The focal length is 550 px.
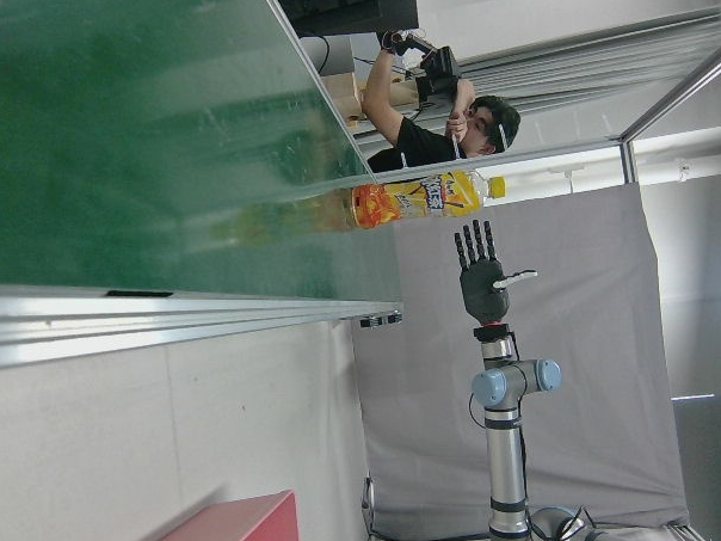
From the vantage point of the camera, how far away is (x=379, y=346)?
1.754 metres

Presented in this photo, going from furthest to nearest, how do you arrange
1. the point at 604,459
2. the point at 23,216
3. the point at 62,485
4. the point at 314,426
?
1. the point at 604,459
2. the point at 314,426
3. the point at 62,485
4. the point at 23,216

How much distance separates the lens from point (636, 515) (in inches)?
63.14

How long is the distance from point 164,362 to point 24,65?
494 mm

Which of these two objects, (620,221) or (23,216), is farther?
(620,221)

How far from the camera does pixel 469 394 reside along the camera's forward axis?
169.9cm

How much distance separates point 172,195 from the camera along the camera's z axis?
239mm

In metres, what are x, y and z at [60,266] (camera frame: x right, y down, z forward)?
(-0.090, -0.001, 0.166)

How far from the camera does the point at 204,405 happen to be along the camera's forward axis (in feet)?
2.273

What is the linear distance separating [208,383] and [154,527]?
19.6 cm

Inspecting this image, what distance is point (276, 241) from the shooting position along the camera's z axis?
389 millimetres

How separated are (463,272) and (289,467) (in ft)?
2.104

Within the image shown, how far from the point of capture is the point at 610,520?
1.613 metres

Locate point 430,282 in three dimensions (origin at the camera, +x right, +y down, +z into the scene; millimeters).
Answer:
(220, 38, 1737)

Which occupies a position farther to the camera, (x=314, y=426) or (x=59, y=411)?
(x=314, y=426)

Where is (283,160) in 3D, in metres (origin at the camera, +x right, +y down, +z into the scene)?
(-0.062, -0.088, 0.442)

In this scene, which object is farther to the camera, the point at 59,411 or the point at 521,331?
the point at 521,331

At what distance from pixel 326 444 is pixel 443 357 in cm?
57.9

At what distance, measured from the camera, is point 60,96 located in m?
0.173

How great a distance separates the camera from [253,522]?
0.570 metres

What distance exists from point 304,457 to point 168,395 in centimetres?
53.4

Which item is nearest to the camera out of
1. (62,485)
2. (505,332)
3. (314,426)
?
(62,485)

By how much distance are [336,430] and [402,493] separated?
49.1cm
